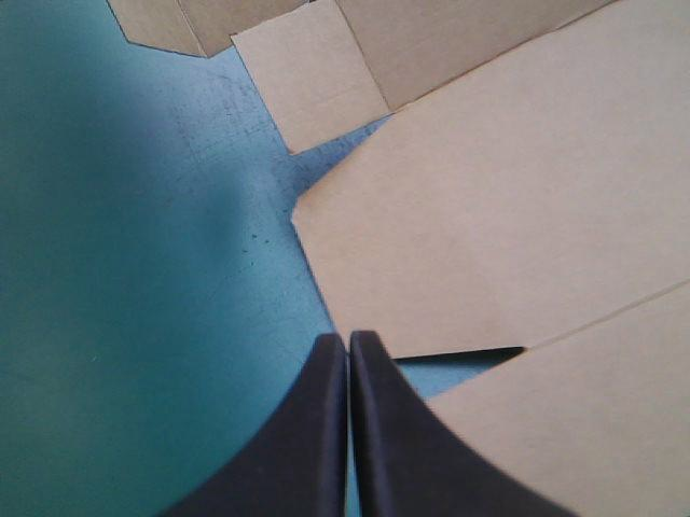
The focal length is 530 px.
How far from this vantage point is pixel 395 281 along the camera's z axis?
35.4 centimetres

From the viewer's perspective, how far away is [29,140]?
1.544ft

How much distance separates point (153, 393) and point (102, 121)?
10.44 inches

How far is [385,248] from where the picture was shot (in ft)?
1.196

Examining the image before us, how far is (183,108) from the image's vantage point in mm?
478

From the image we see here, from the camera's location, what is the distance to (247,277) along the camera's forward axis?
0.371 meters

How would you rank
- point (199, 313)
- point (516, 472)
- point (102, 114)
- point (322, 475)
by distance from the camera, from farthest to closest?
point (102, 114) > point (199, 313) > point (516, 472) > point (322, 475)

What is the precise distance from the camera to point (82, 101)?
49.5 cm

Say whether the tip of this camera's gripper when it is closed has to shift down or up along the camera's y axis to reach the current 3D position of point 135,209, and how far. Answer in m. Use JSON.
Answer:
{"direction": "up", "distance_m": 0.049}

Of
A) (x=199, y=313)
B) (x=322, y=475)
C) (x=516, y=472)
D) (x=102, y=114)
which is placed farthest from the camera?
(x=102, y=114)

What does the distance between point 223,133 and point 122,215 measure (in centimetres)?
10.8

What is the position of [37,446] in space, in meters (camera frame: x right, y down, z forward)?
(-0.179, 0.127, 0.317)

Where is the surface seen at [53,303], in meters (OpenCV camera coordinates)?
(-0.199, 0.050, 0.373)

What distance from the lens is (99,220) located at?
0.413 metres

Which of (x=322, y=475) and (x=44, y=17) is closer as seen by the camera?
(x=322, y=475)

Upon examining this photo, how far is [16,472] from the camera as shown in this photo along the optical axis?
0.309 m

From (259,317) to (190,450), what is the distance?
0.088 metres

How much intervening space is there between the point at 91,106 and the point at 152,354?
10.44 inches

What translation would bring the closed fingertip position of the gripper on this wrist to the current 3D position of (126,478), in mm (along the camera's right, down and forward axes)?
(-122, 107, 182)

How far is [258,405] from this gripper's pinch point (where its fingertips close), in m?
0.218

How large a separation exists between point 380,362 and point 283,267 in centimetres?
27.5

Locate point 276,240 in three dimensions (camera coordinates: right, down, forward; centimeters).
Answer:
(-4.7, 0.6, 38.7)

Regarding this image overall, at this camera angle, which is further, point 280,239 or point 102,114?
point 102,114

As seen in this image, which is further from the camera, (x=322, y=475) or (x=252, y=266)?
(x=252, y=266)

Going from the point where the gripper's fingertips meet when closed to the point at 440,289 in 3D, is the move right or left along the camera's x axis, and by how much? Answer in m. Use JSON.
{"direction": "right", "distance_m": 0.064}

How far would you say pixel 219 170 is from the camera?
1.413 ft

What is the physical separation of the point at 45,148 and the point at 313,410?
0.465 metres
